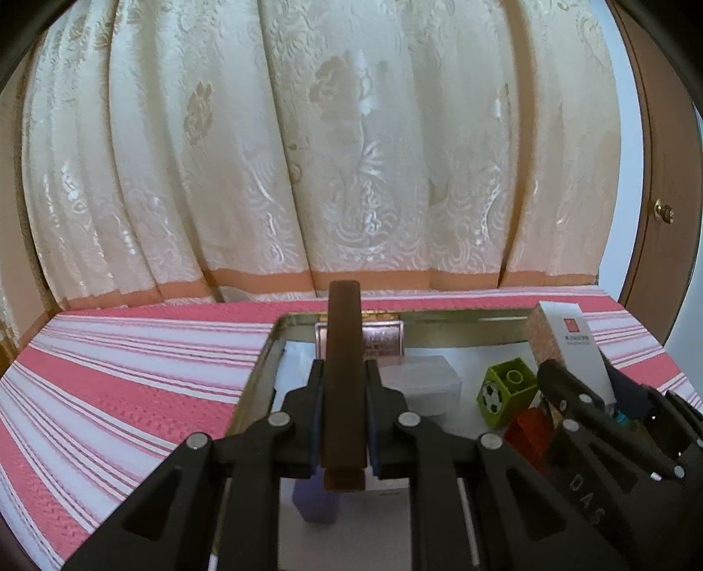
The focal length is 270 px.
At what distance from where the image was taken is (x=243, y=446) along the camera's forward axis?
6.3 centimetres

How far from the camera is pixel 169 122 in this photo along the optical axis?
0.252m

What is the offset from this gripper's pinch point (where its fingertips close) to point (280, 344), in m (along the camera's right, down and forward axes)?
(-0.056, 0.004, 0.098)

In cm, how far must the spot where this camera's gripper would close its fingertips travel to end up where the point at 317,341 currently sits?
9.3

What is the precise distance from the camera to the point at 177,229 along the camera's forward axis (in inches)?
11.75

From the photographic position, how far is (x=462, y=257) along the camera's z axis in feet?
1.106

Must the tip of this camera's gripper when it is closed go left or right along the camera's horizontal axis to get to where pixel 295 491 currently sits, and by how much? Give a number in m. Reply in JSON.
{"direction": "left", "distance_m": 0.023}

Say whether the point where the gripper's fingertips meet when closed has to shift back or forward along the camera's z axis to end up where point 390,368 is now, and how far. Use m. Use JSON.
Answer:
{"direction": "forward", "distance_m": 0.067}

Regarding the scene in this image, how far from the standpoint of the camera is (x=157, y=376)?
0.231 m

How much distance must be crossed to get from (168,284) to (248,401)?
0.933ft

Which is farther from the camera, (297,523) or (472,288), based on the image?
(472,288)

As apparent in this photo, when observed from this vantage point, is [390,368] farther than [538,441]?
Yes

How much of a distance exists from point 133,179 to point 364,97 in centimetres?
29.8

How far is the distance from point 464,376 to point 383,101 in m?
0.287

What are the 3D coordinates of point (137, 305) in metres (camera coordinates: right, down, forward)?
(-0.351, 0.007, 0.360)

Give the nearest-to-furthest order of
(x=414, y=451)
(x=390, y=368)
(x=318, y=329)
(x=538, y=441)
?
(x=414, y=451)
(x=538, y=441)
(x=390, y=368)
(x=318, y=329)

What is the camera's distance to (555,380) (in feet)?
0.331

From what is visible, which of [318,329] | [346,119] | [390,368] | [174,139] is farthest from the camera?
[174,139]

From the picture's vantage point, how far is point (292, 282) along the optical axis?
1.149ft

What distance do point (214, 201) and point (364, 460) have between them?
336 mm

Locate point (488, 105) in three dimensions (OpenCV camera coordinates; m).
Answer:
(0.168, -0.227, 0.216)

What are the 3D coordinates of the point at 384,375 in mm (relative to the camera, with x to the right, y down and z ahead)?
(29, 55, 189)

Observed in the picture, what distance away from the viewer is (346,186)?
288mm

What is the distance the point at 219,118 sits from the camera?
0.748ft

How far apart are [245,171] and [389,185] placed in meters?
0.164

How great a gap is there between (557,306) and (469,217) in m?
0.209

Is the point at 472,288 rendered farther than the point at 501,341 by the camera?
Yes
